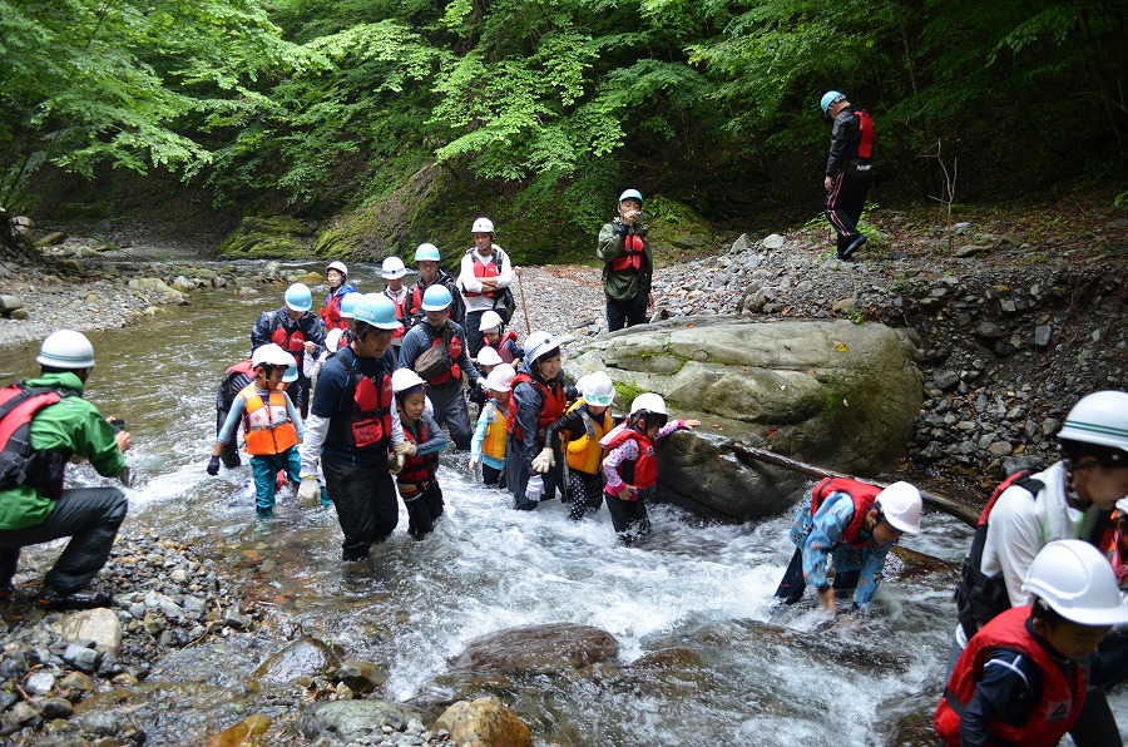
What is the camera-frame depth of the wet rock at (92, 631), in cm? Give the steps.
Edge pixels: (62, 631), (122, 631)
Real size across the line of sight ≈ 36.0 cm
Size in pixels = 122 - 62 = 60 px
Focal length ≈ 740 px
Distance = focal length · real size / size in pixels = 740 · 36.0 / 60 = 444.0 cm
